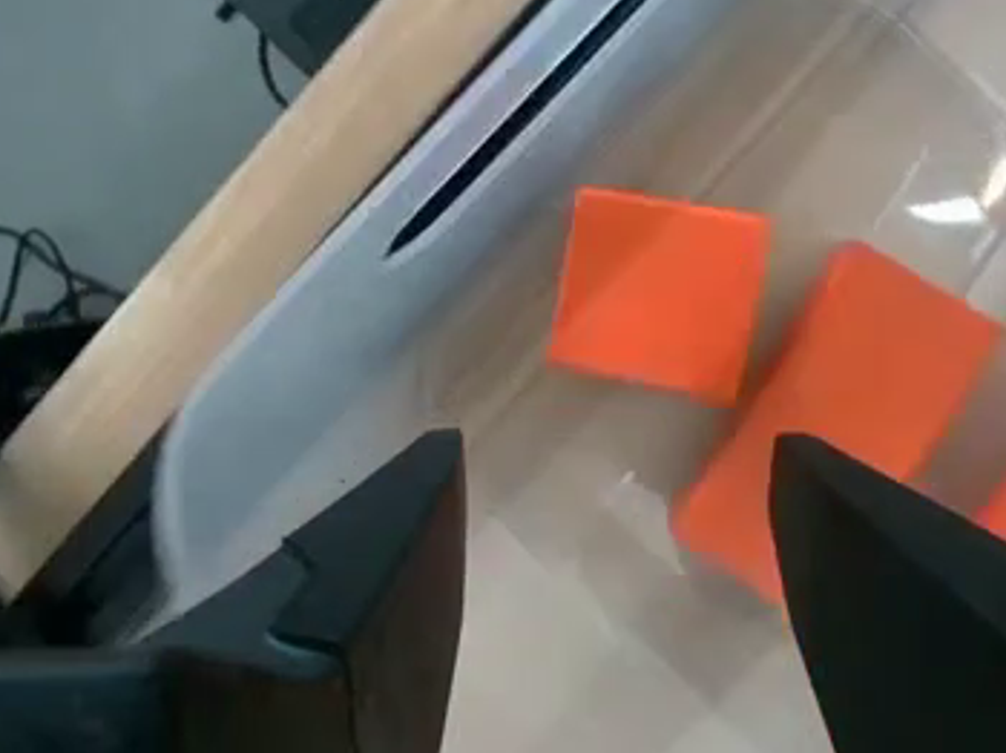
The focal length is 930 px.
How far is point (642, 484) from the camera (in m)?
0.182
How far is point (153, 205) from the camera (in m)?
1.075
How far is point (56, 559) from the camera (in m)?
0.173
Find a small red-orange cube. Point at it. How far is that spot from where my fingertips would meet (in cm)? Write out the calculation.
Where the fingertips would meet: pixel (644, 482), depth ≈ 11.0 cm
Small red-orange cube: pixel (662, 257), depth ≈ 14.5 cm
Ahead = object depth - fingertip depth = 14.5 - 11.0 = 3.5 cm
Right of the fingertips ≈ 0.6 cm
Down from the fingertips ≈ -2.9 cm
Straight-line distance = √(ahead² + right² + down²) = √(3.5² + 0.6² + (-2.9)²) = 4.6 cm
